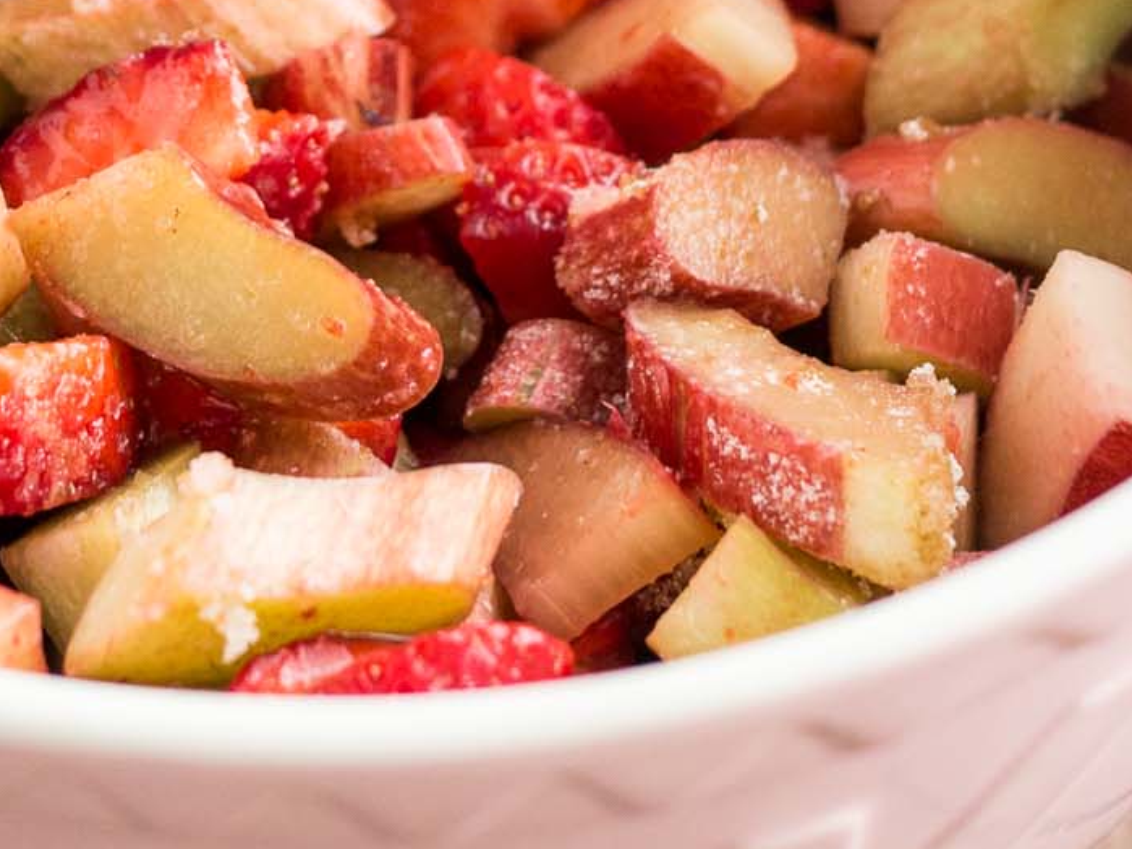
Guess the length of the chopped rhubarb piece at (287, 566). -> 3.6 cm
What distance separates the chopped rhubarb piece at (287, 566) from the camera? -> 35.4 cm
